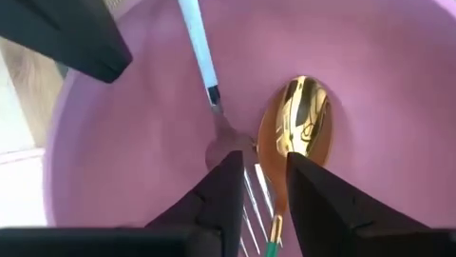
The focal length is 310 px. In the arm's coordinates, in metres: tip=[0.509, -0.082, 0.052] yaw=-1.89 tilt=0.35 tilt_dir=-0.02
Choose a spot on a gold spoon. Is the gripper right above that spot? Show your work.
Gold spoon: at (300, 124)
Spot straight below the gripper: (267, 150)
Error right in the image ≈ 0.014 m
Error up in the image ≈ 0.012 m
Image right, in the arm's axes = (cos(yaw), sin(yaw)) = (cos(-1.89), sin(-1.89)) = (-0.314, -0.949)
Image up, in the arm's axes = (-sin(yaw), cos(yaw)) = (0.949, -0.314)
Move = error right × image right + error up × image up = 0.014 × (-0.314, -0.949) + 0.012 × (0.949, -0.314) = (0.007, -0.017) m
Goal = tip + move = (0.509, -0.082) + (0.007, -0.017) = (0.516, -0.099) m
Length of the move = √(0.007² + (-0.017)²) = 0.018 m
Lined up (within 0.02 m)? 0.018 < 0.02, so yes
